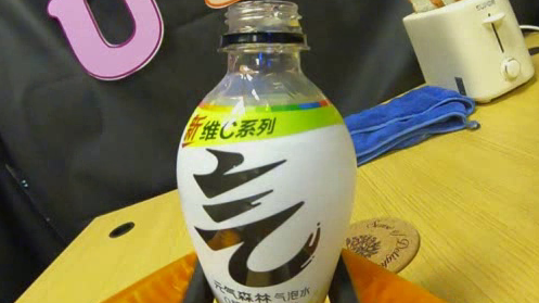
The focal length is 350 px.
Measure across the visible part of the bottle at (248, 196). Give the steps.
Actual span ≈ 5.3 cm
Edge pixels: (180, 196), (354, 196)
Span in the image = 354 - 180 = 174 px
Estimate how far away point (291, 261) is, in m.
0.094
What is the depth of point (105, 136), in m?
0.704
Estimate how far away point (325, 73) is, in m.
0.700
